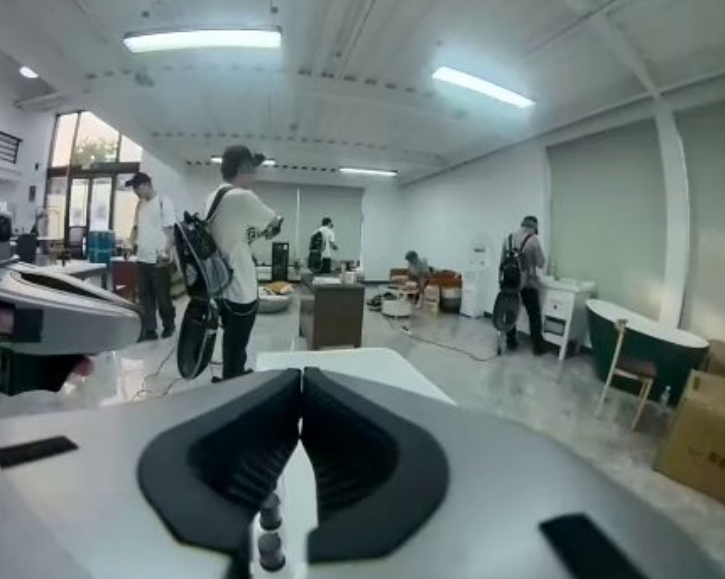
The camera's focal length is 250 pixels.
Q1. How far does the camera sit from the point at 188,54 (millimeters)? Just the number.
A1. 1417

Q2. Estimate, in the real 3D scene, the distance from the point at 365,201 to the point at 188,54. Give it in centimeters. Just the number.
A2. 463

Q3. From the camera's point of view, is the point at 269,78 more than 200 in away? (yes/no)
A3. no

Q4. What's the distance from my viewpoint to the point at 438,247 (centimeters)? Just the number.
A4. 554

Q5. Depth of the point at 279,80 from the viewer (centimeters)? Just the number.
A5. 206

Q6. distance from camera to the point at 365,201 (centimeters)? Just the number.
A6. 573

